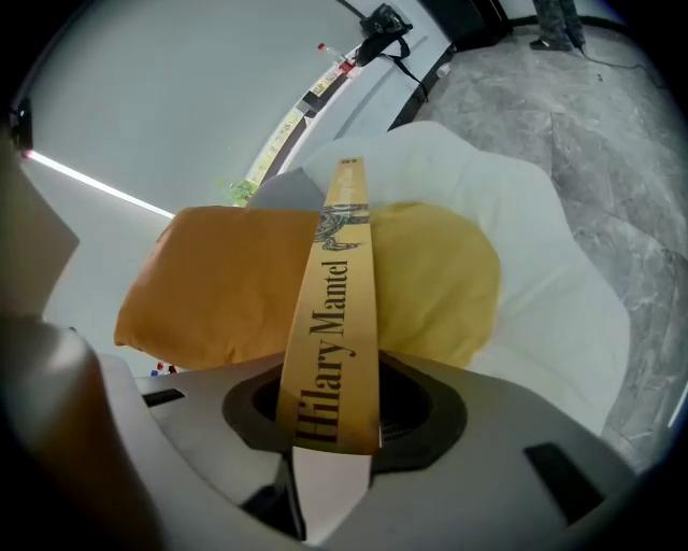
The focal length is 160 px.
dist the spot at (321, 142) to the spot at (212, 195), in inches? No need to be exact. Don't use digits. Twenty inches
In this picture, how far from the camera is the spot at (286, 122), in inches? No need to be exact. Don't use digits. Twenty-three inches
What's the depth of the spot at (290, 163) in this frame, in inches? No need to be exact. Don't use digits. Twenty inches
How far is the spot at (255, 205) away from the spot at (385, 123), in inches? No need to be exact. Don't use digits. Twenty-nine inches
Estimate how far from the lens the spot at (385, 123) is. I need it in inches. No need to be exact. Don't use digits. Twenty-five inches
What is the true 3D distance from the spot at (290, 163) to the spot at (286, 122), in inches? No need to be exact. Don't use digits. Thirteen inches
